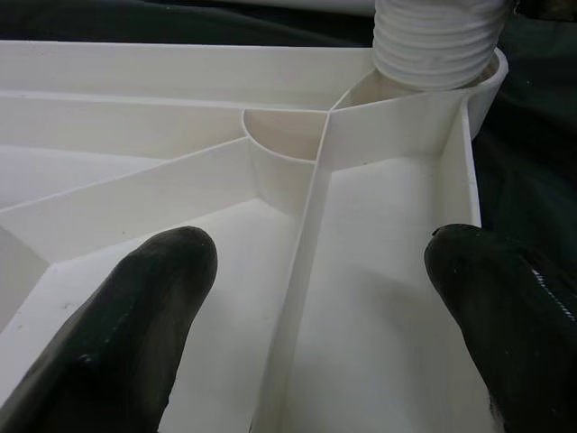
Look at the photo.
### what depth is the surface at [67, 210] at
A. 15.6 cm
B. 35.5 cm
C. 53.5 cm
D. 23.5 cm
A

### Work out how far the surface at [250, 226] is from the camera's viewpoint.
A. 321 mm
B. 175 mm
B

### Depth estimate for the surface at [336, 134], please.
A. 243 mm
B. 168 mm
B

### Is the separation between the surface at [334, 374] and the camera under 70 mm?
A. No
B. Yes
A

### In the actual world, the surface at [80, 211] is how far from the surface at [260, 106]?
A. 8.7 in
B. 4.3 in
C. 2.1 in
B

